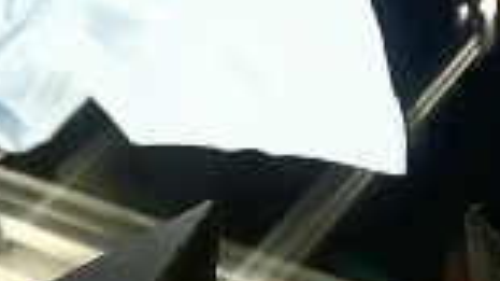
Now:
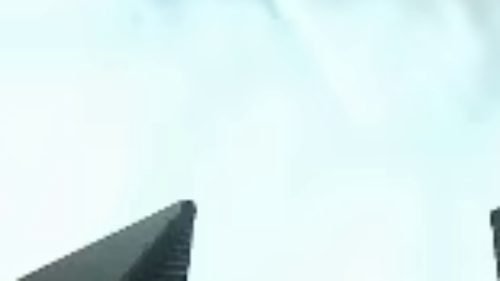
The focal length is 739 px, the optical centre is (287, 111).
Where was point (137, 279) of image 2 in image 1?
on the gripper
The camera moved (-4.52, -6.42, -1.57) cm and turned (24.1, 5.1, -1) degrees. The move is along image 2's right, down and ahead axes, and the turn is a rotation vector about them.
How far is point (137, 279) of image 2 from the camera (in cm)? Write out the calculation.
Same point in image 1: it moves with the camera, so can't triangulate
Depth by eye ~ 13.3 cm
